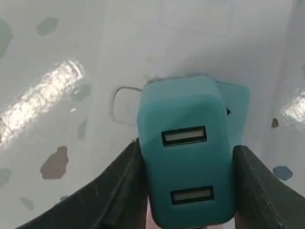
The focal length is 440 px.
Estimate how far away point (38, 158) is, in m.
0.23
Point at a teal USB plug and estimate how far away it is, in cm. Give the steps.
Location: (185, 153)
Edge pixels: (140, 147), (232, 158)
Size in the image = √((232 − 140)² + (158 − 147)²) = 93 px
Actual size ≈ 2.8 cm
Depth = focal length × actual size ÷ size in the image = 440 × 2.8 ÷ 93 = 13.2 cm
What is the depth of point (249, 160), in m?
0.13
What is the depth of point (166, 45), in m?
0.18
